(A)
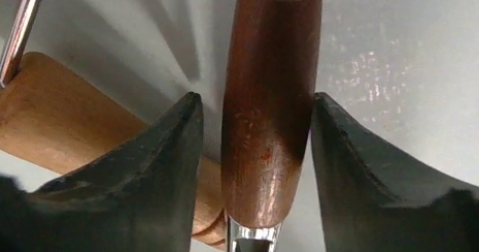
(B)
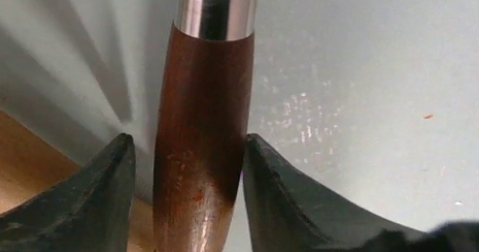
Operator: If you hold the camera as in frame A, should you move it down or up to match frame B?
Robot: Up
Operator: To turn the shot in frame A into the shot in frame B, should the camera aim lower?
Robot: No
